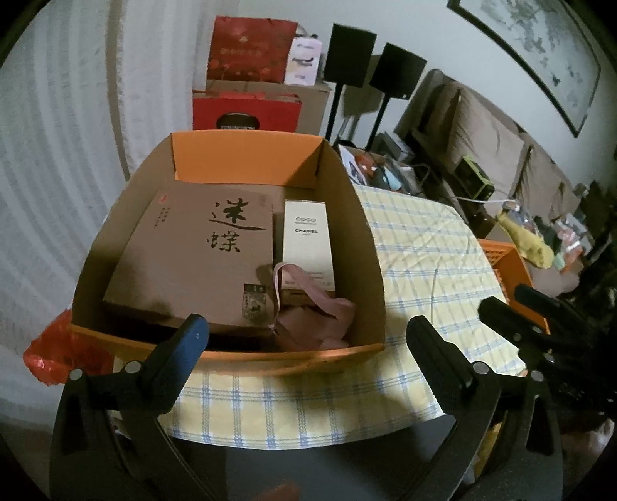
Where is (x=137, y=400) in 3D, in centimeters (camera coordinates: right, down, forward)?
(-5.1, 4.6, 4.7)

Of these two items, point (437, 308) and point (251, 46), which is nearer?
point (437, 308)

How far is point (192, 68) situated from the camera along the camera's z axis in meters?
0.335

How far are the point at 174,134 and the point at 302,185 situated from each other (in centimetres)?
21.9

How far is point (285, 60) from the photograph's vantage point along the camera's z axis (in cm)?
52.1

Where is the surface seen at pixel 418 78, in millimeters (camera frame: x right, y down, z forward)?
(458, -695, 711)

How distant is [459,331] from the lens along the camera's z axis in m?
0.268

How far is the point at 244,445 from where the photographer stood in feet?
0.491

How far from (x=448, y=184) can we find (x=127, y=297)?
83.7cm

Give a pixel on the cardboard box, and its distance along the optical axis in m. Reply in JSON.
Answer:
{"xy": [366, 247], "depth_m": 0.211}

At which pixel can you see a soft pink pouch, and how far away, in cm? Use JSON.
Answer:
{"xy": [316, 320], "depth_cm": 20.9}

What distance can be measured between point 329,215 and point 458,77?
1181 mm

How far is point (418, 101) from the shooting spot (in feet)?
2.972

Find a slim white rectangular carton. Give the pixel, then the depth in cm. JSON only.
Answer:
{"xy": [309, 247], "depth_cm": 23.1}

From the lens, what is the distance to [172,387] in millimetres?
63

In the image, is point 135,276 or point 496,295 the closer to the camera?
point 135,276

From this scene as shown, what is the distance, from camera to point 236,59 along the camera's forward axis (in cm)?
47.8

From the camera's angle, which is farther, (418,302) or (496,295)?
(496,295)

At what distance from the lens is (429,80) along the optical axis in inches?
31.94

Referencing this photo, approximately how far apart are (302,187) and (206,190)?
6.33 inches

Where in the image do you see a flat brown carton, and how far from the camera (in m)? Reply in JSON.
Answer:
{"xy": [193, 262], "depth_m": 0.197}
